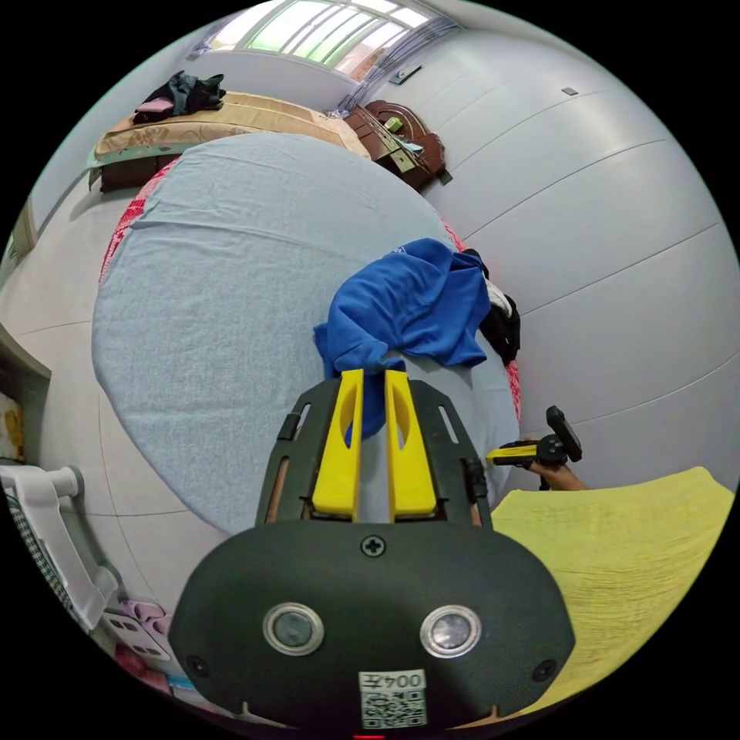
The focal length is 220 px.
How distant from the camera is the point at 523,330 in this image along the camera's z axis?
2.878 ft

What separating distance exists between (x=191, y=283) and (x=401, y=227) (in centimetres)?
59.6

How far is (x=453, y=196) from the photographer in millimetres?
1042

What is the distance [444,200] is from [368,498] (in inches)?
64.05

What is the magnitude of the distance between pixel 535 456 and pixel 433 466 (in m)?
0.434

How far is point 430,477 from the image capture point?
71 mm

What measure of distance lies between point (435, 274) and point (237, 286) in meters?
0.441

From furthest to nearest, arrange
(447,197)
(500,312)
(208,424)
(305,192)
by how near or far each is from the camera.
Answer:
(447,197), (500,312), (305,192), (208,424)

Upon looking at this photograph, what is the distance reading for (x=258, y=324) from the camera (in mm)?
241

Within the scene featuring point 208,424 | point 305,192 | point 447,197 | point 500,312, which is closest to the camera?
point 208,424

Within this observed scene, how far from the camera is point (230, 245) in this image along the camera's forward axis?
0.235 m

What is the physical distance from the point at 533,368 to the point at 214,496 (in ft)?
3.773

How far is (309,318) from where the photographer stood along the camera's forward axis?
28.9 cm

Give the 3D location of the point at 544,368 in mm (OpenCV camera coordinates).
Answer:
(780, -40, 815)

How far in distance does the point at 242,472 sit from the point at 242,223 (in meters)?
0.356

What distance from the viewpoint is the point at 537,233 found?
2.403ft

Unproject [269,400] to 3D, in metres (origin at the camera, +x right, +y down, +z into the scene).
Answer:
(-0.119, 0.027, 0.226)

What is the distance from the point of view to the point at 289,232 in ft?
1.005

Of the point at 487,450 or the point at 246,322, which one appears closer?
the point at 246,322

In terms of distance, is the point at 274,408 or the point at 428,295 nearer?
the point at 274,408

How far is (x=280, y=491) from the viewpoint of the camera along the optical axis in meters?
0.065

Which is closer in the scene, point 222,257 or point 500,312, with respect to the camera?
point 222,257

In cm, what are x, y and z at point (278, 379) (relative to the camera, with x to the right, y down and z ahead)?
(-11.3, 0.3, 24.0)
